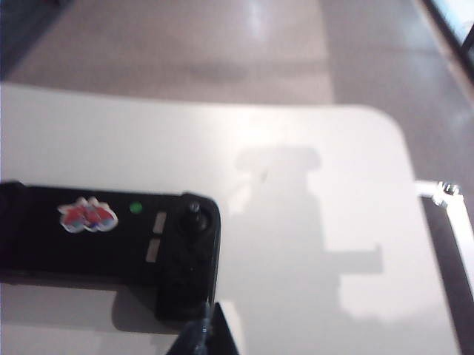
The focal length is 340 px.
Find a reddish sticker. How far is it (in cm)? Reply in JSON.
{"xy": [89, 214], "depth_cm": 29.0}
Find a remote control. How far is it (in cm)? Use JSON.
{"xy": [132, 238], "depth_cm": 27.7}
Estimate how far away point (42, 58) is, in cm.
175.9
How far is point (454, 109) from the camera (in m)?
1.620
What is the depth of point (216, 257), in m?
0.265
